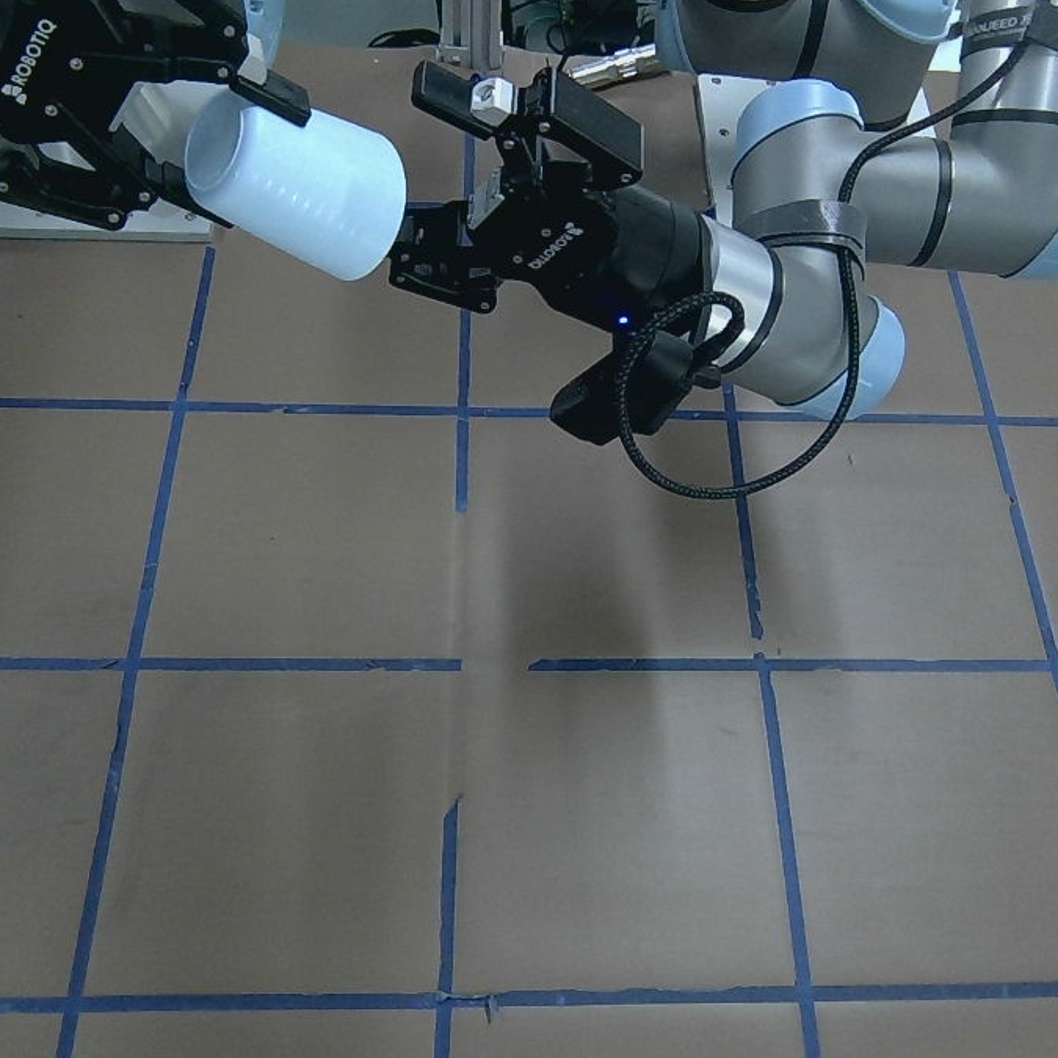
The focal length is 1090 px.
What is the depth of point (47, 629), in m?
0.85
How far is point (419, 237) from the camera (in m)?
0.55
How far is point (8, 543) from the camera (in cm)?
88.6
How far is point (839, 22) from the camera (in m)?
0.94
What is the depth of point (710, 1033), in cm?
73.0
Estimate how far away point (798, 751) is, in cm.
82.9
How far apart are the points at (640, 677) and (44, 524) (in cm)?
50.6
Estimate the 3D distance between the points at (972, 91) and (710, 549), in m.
0.41
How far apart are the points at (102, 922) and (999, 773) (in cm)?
65.9
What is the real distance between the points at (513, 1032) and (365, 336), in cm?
59.6
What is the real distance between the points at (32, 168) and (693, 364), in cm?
31.1
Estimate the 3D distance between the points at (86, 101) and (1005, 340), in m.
0.85
